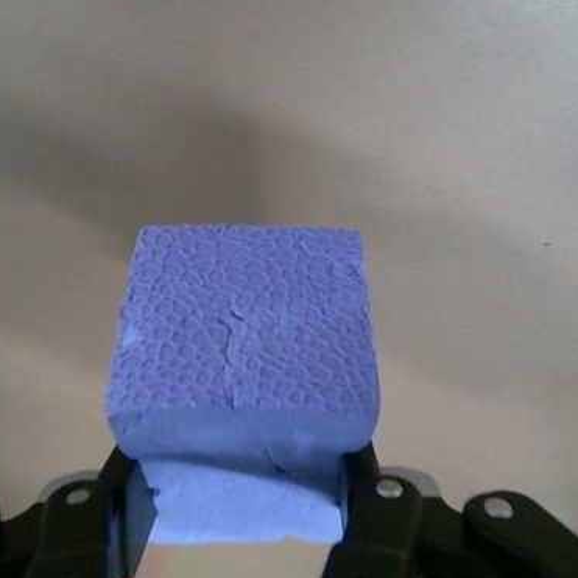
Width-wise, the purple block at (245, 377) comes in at 2.2 inches.
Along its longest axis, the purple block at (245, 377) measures 3.1 inches.
